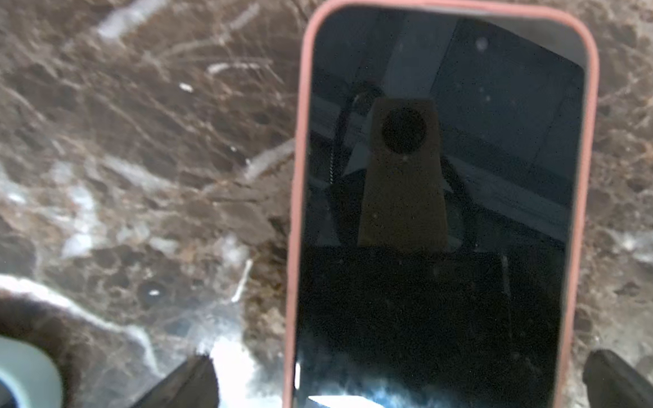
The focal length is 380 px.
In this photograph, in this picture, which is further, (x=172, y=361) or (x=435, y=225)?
(x=172, y=361)

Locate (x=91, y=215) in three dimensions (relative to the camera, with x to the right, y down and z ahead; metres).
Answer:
(-0.064, 0.002, 0.123)

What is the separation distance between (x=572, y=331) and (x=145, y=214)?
126mm

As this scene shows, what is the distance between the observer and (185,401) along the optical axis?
95mm

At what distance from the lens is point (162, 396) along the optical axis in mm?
89

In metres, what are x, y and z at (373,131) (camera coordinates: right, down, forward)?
(0.013, -0.018, 0.096)

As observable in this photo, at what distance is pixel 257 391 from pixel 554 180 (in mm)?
101

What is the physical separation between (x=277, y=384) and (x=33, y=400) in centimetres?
6.1

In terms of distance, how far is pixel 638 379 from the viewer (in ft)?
0.25

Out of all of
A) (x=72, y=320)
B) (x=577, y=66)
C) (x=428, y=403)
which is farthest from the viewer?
(x=72, y=320)

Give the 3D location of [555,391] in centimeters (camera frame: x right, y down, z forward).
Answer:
(6.5, 4.9, 10.1)

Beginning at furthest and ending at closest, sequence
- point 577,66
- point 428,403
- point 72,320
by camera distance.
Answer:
point 72,320
point 428,403
point 577,66

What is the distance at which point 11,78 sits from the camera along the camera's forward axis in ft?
0.40

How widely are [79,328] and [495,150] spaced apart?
127 mm

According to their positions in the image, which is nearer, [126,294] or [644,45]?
[644,45]

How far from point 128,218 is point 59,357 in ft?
0.14

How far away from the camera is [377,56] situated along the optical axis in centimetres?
9.3

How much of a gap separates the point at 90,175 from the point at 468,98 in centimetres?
10.7

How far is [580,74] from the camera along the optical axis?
0.278ft

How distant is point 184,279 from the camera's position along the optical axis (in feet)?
0.40

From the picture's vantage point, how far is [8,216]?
12.7cm

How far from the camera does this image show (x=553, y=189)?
3.56 inches

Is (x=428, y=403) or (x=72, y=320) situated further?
(x=72, y=320)
